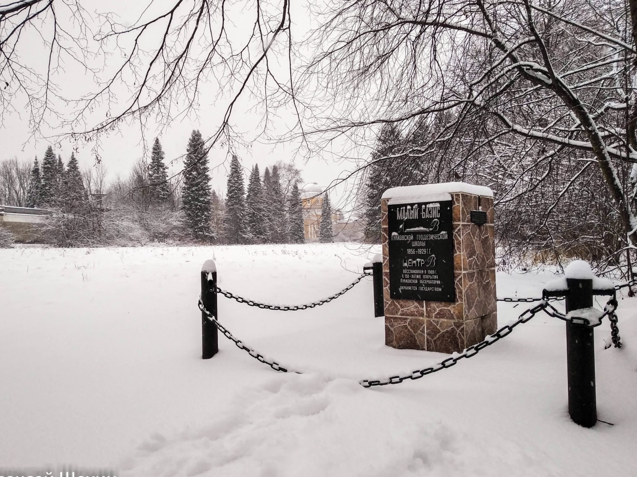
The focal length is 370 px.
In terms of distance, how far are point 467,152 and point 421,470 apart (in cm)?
532

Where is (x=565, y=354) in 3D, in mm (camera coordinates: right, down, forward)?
(2648, 1240, 4049)

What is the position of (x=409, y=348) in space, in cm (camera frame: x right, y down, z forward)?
(105, 128, 434)

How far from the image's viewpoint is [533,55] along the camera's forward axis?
5.86 m

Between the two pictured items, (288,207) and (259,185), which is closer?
(288,207)

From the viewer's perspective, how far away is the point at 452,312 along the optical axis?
4.05 m

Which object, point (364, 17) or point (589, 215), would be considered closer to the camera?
point (364, 17)

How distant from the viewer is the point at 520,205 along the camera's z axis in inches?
275

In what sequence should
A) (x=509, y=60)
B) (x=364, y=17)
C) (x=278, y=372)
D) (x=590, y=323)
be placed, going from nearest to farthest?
(x=590, y=323) < (x=278, y=372) < (x=364, y=17) < (x=509, y=60)

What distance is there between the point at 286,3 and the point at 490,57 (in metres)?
2.69

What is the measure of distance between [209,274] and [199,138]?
4.06 meters

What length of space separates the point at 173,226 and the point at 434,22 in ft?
102

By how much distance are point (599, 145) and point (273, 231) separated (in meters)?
34.9

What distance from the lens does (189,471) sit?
2.09 meters

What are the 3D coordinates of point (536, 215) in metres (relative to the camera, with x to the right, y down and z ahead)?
(4.39, -0.47, 7.54)

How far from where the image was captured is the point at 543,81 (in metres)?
5.21

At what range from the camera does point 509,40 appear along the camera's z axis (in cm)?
522

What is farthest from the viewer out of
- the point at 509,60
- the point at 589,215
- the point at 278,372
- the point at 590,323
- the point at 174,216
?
the point at 174,216

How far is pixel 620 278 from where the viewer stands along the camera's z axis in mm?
7653

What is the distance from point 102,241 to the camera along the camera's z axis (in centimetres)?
2653

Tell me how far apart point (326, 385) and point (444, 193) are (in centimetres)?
234

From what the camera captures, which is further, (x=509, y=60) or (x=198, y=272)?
(x=198, y=272)

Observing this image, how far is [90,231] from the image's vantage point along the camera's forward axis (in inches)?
1029
